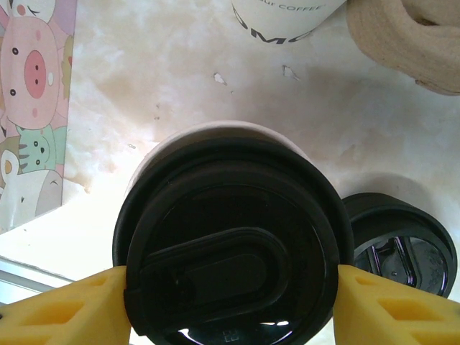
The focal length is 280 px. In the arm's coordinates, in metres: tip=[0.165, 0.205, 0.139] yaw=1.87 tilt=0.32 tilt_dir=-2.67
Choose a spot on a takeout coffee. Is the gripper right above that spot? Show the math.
Takeout coffee: pixel (231, 231)
Where the gripper would land: (232, 282)
Offset right in the image ≈ 0.001 m
Offset up in the image ≈ 0.019 m
Image right, in the arm's axes = (cos(yaw), sin(yaw)) = (cos(1.87), sin(1.87)) = (-0.295, 0.956)
Image up, in the arm's axes = (-sin(yaw), cos(yaw)) = (-0.956, -0.295)
Move = offset right × image right + offset up × image up = 0.001 × (-0.295, 0.956) + 0.019 × (-0.956, -0.295) = (-0.018, -0.005) m
Goal = tip + move = (0.165, 0.205) + (-0.018, -0.005) = (0.147, 0.200) m
Length of the move = √((-0.018)² + (-0.005)²) = 0.019 m
Lined up (within 0.02 m)? 0.019 < 0.02, so yes
